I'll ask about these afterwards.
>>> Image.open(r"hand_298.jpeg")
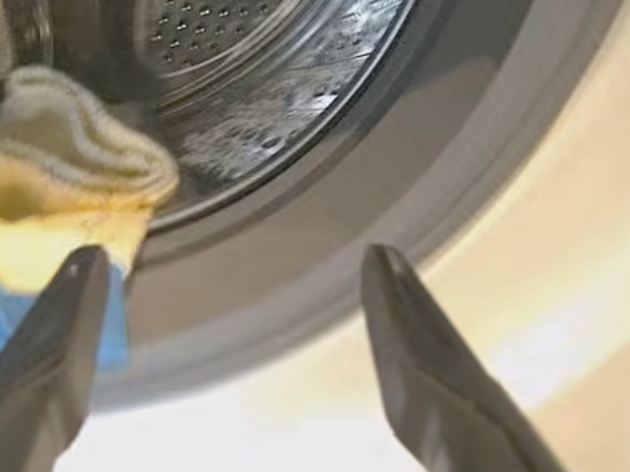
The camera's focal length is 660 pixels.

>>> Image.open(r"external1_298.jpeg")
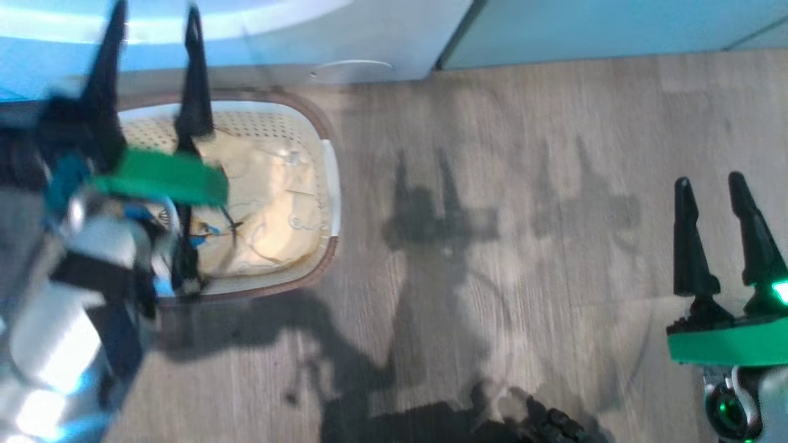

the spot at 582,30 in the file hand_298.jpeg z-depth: 0.18 m.
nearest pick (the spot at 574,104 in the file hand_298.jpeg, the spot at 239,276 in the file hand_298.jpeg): The spot at 574,104 in the file hand_298.jpeg.
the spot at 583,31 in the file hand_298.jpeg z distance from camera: 0.18 m.
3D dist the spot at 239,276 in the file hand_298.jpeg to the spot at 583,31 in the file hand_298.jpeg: 0.13 m.
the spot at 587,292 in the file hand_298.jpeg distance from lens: 0.25 m.
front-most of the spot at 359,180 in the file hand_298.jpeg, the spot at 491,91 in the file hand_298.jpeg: The spot at 491,91 in the file hand_298.jpeg.
